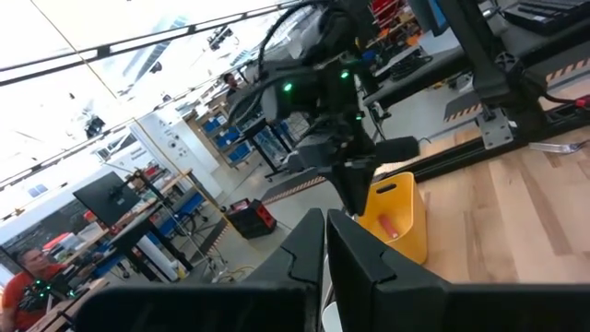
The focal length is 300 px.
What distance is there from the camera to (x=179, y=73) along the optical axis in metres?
4.90

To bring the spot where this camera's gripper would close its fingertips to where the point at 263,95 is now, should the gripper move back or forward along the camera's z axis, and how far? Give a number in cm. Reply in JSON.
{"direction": "forward", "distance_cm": 27.4}

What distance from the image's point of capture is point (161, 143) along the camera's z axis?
193.84 inches

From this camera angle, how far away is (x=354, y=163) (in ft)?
1.29

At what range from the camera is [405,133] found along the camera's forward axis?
319.9 centimetres

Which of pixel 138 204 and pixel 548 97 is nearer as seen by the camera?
pixel 548 97

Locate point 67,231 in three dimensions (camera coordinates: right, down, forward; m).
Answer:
(-3.092, 0.849, 3.972)

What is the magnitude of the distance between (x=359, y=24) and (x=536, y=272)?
0.38 m

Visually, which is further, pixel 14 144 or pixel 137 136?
pixel 137 136

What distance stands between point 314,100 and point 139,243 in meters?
3.29

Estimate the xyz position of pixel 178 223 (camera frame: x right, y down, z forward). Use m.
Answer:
(-1.325, 0.609, 3.308)

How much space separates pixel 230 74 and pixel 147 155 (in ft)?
6.46

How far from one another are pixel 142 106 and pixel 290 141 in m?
2.46

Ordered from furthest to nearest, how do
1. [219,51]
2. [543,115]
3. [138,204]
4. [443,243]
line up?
[219,51] > [138,204] > [543,115] > [443,243]

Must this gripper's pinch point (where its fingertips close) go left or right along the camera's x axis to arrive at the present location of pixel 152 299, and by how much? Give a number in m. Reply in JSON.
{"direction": "left", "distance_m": 0.027}

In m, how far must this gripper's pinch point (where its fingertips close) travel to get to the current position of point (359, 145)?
0.29

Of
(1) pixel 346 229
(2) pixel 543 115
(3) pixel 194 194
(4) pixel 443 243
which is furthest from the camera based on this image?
(3) pixel 194 194

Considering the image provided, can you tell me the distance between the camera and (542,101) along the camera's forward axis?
0.63 meters

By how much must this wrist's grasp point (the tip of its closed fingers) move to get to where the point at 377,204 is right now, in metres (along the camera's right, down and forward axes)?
(0.165, 0.059, 0.545)

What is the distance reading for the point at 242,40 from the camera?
5.21 m

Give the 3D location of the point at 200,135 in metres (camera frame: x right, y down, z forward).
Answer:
(-1.732, -0.601, 5.319)

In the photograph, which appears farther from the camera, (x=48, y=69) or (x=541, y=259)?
(x=48, y=69)

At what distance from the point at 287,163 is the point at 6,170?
4.99 meters

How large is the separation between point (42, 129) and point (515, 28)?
520.5cm

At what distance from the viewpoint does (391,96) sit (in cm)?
102.8

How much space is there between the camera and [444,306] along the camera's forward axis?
0.04 meters

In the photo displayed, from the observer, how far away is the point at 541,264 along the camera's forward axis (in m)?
0.37
